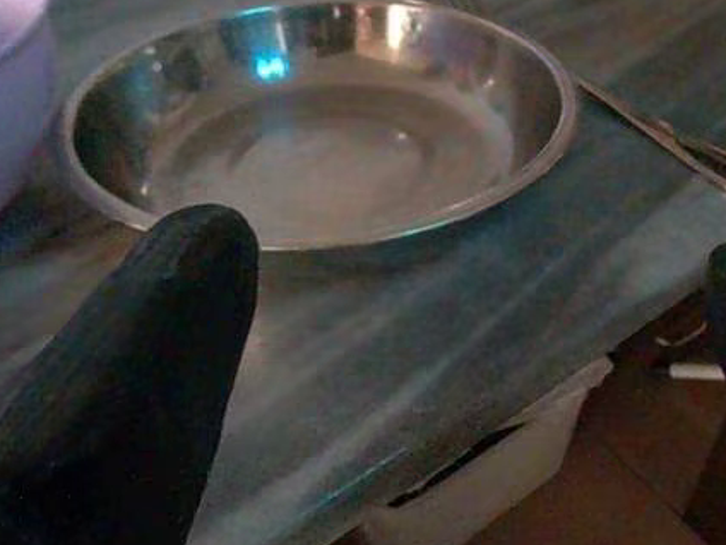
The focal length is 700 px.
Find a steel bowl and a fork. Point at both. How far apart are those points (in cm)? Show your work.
Steel bowl: pixel (351, 124), depth: about 25.7 cm
Fork: pixel (721, 167), depth: about 24.3 cm
Gap in the image plane: about 13.2 cm
Depth gap = 25.7 - 24.3 = 1.4 cm
Total distance = sqrt(gap in the image plane^2 + depth gap^2) = sqrt(13.2^2 + 1.4^2) = 13.3 cm
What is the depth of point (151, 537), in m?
0.067
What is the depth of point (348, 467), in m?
0.152
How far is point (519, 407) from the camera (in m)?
0.172
